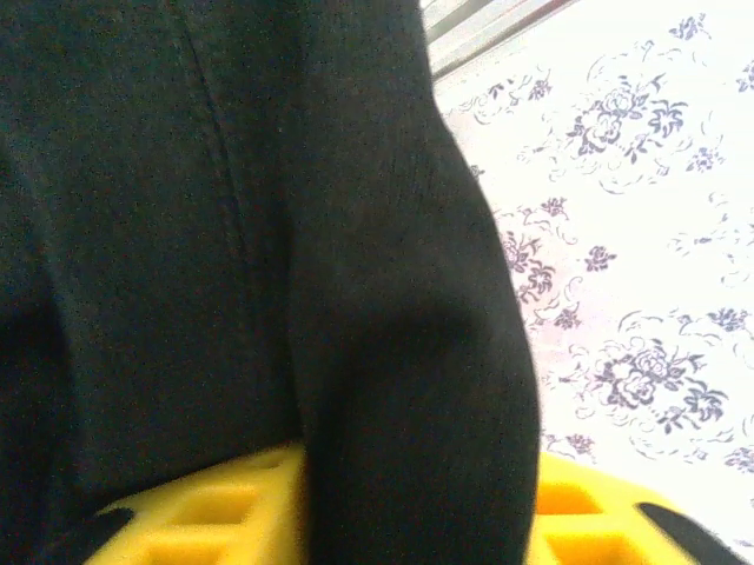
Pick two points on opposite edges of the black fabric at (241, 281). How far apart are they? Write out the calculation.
True size ≈ 7.6 cm
Opposite edges: (13, 281), (509, 281)
Size in pixels = 509 - 13 = 496 px
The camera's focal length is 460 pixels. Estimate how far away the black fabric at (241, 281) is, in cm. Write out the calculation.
Depth = focal length × true size / size in pixels = 460 × 7.6 / 496 = 7.0 cm
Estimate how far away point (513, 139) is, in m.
0.24
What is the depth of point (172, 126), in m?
0.07
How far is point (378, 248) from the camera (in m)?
0.07
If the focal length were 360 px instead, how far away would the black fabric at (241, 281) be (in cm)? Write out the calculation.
Depth = focal length × true size / size in pixels = 360 × 7.6 / 496 = 5.5 cm
